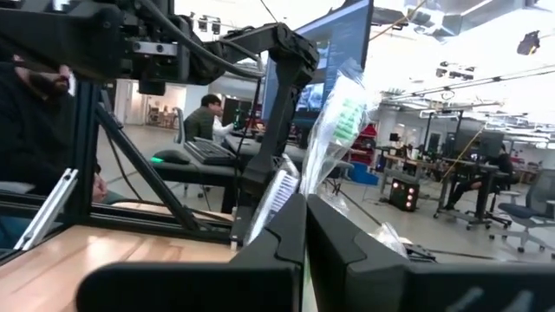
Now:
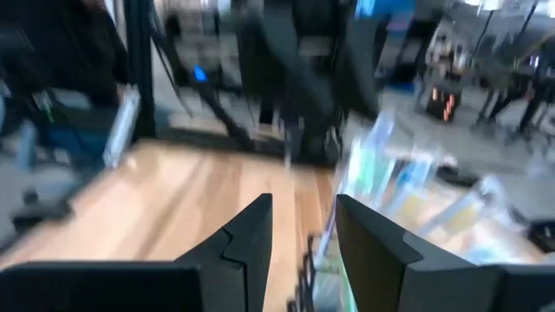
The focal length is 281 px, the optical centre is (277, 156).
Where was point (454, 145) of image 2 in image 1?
[422, 234]
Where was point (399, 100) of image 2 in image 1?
[363, 191]
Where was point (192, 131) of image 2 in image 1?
[134, 214]
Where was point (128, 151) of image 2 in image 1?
[53, 235]
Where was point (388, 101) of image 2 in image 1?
[353, 193]
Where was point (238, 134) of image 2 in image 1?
[180, 213]
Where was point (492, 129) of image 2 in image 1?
[453, 218]
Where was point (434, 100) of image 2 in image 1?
[396, 190]
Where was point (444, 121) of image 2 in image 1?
[408, 211]
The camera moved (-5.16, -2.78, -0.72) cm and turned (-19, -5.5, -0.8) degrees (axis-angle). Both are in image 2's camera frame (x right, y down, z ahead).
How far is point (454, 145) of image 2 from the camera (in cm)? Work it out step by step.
Match in image 1: (422, 234)
Lens distortion: small
Corrected for the turn = (422, 234) rotated by (19, 5.5, 0.8) degrees = (451, 143)
Parallax in x = 451 - 454 = -3 px, too small to triangulate
Estimated depth ≈ 361.1 cm
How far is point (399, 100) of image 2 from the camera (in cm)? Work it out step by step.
Match in image 1: (363, 191)
Lens distortion: small
Corrected for the turn = (363, 191) rotated by (19, 5.5, 0.8) degrees = (395, 98)
Parallax in x = 395 - 399 = -4 px, too small to triangulate
Estimated depth ≈ 521.5 cm
